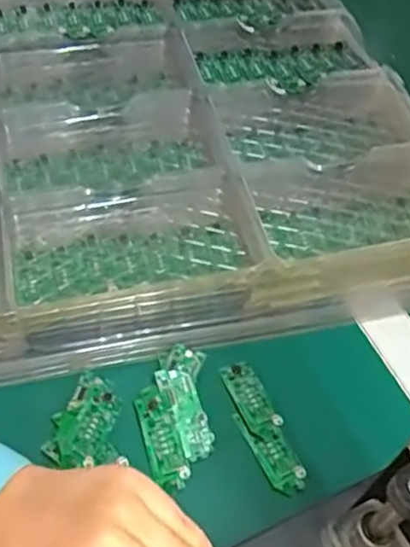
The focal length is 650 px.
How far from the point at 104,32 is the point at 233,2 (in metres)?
0.142

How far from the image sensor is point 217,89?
550mm

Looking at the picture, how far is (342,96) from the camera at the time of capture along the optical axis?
0.580 meters

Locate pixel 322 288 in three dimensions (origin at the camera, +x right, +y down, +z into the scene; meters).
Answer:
(0.079, 0.009, 0.454)

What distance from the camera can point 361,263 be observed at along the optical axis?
0.461 m

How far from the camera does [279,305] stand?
455 millimetres

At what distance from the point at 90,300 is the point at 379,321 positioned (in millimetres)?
224

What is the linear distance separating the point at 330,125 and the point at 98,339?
273 mm

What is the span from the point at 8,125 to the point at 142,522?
1.146 feet

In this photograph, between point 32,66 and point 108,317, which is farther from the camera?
point 32,66

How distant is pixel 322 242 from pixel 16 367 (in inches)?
9.14

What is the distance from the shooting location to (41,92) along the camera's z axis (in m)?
0.549

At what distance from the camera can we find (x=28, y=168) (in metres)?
0.489

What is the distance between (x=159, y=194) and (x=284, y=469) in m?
0.208

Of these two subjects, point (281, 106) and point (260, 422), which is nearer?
point (260, 422)

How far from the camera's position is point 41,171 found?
0.483m

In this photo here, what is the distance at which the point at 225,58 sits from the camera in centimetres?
58.3

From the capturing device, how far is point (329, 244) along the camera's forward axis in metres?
0.481

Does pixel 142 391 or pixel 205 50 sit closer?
pixel 142 391

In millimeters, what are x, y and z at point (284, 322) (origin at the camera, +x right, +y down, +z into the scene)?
(56, 34, 477)

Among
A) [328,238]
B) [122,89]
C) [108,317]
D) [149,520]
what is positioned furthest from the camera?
[122,89]

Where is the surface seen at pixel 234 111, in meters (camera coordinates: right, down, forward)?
(0.025, -0.141, 0.553)

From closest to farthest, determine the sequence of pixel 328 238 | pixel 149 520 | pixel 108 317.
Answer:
pixel 149 520, pixel 108 317, pixel 328 238
